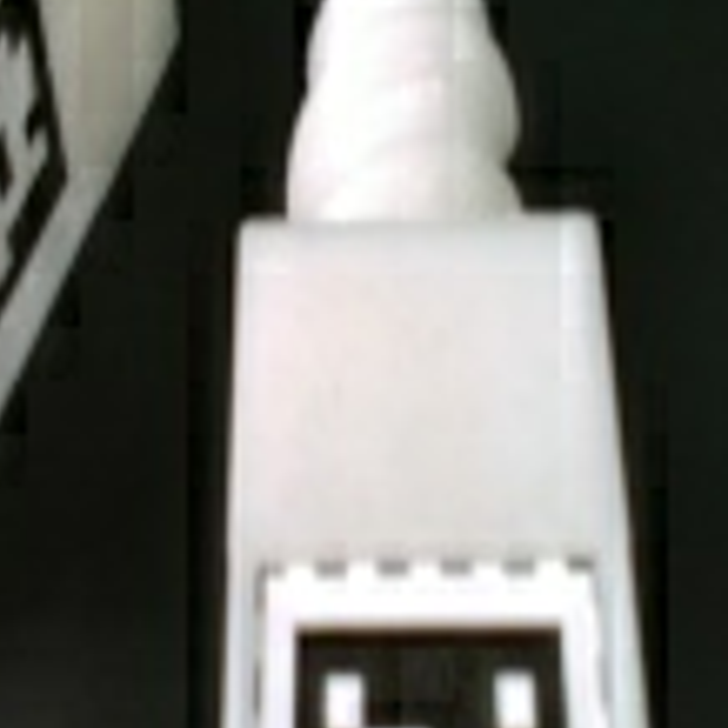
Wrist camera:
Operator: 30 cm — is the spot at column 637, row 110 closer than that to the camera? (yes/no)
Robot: Yes.
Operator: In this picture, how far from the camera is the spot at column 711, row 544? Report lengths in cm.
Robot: That's 12 cm.
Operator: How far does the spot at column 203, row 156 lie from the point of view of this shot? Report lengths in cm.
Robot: 13 cm or so.
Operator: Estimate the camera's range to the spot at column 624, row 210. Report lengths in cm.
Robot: About 13 cm.
